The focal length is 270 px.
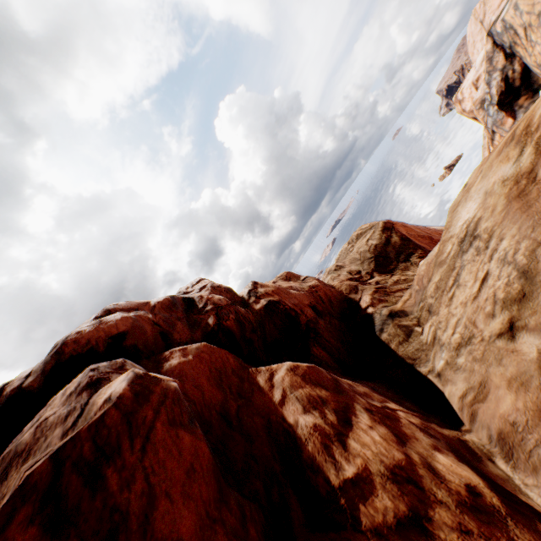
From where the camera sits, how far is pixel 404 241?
60.6ft

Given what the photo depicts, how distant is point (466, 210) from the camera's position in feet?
31.3

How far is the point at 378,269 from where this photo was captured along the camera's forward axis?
1909cm

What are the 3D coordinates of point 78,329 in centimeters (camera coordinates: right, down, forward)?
(-560, 171, 787)

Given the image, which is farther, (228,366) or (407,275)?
(407,275)

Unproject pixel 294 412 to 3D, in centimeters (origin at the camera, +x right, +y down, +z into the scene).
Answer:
(58, 344, 656)

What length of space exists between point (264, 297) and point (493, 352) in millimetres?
9094

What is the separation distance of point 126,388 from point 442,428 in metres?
7.96

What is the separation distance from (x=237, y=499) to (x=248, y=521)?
0.34 meters

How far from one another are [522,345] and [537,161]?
449 cm

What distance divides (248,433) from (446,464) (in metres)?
4.15

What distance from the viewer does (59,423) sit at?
4.43m

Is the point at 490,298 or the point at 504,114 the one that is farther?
the point at 504,114

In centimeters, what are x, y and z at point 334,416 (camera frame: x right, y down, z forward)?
(150, 343, 636)

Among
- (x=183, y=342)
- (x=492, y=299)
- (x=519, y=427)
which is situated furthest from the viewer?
(x=183, y=342)

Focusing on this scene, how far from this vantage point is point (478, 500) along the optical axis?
4.48 m

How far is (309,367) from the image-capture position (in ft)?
26.8

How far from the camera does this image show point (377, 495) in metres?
4.59

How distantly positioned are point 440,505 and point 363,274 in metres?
16.1

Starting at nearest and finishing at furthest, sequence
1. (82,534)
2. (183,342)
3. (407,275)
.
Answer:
1. (82,534)
2. (183,342)
3. (407,275)

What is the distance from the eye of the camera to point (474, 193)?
9.27m

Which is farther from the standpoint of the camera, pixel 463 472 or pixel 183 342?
pixel 183 342

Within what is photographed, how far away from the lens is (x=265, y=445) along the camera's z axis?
6102mm
